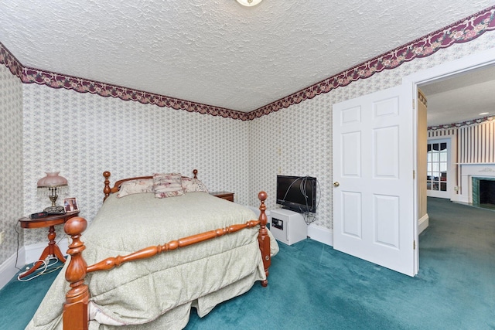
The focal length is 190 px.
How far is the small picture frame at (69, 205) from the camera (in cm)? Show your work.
Opposite edges: (69, 197), (71, 212)
Physical size ≈ 20.1 cm
Apparent size = √((71 - 69)² + (212 - 197)²) = 15 px
Distance = focal length × physical size / apparent size = 190 × 20.1 / 15 = 254.6 cm
